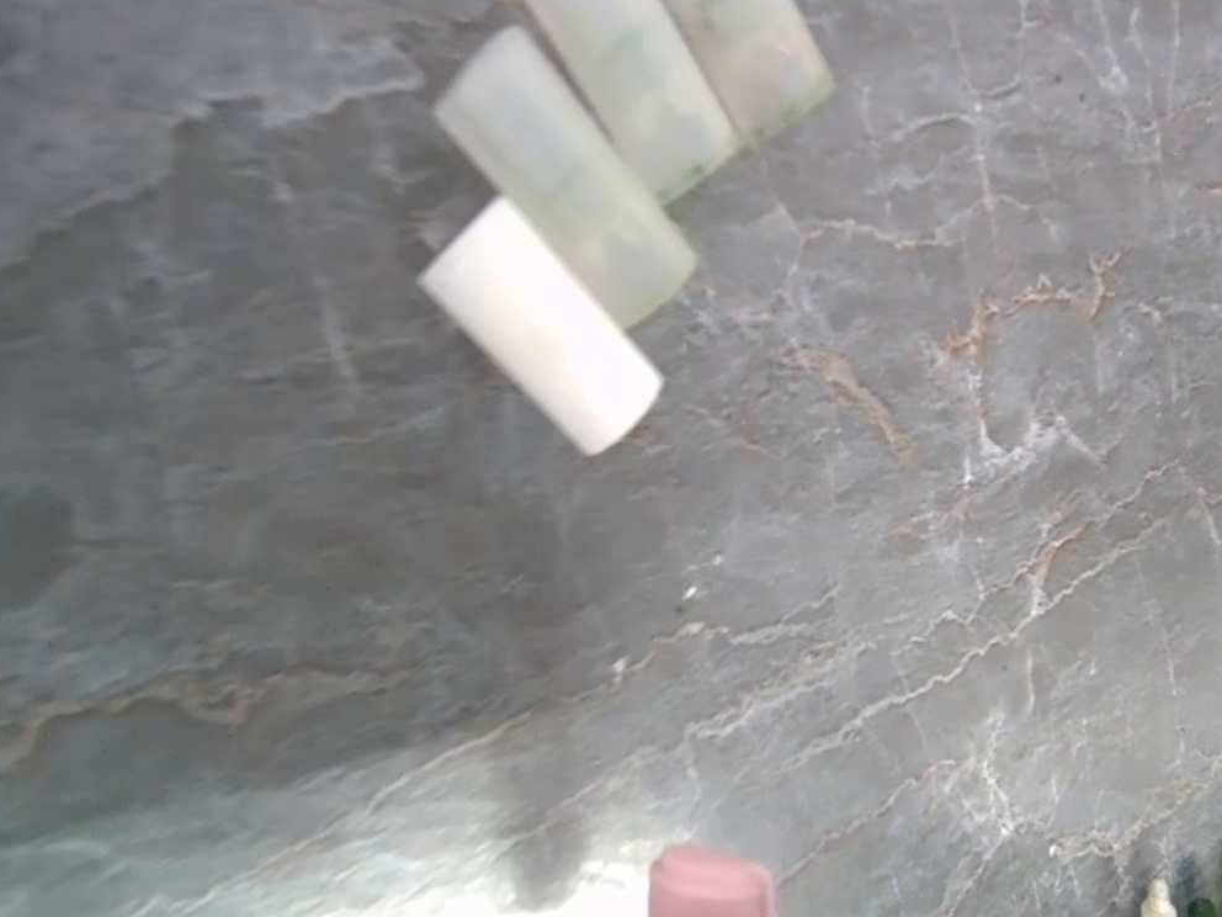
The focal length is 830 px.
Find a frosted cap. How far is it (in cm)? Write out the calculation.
Location: (610, 41)
Edges: (566, 70), (669, 12)
Apparent span = sqrt((669 - 566)^2 + (70 - 12)^2) = 118 px
Actual span ≈ 1.5 cm
Depth = focal length * actual span / apparent span = 830 * 1.5 / 118 = 10.6 cm
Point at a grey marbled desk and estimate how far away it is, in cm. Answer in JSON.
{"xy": [12, 540], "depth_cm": 9.6}
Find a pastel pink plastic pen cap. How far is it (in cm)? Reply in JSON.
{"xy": [708, 897], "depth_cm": 8.3}
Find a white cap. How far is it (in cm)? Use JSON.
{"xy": [542, 324], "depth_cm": 10.5}
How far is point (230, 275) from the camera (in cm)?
10.2
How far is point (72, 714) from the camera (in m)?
0.101
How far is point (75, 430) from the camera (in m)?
0.097
